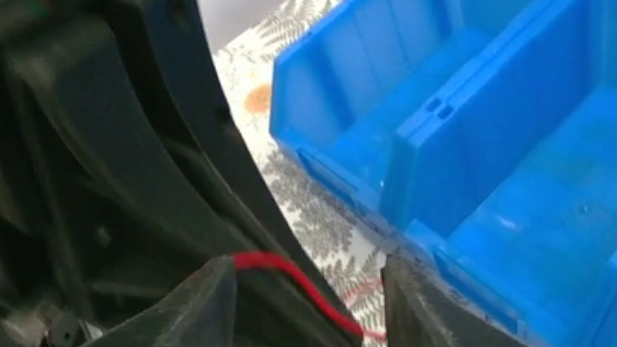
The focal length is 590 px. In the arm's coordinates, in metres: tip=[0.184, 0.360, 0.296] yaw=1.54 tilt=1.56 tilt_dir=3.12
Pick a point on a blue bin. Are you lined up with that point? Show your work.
Blue bin: at (533, 160)
Going straight down, the gripper lands at: (342, 317)
Gap right in the image: about 0.089 m
Gap up in the image: about 0.237 m
Image right, in the arm's axes = (cos(yaw), sin(yaw)) = (cos(1.54), sin(1.54)) = (0.031, 1.000)
Image up, in the arm's axes = (-sin(yaw), cos(yaw)) = (-1.000, 0.031)
Move = gap right * image right + gap up * image up = 0.089 * (0.031, 1.000) + 0.237 * (-1.000, 0.031) = (-0.234, 0.096) m
Goal = tip + move = (0.184, 0.360) + (-0.234, 0.096) = (-0.050, 0.456) m
Length of the move = sqrt((-0.234)^2 + 0.096^2) = 0.253 m
Lined up (within 0.02 m)? 0.253 >= 0.02, so no
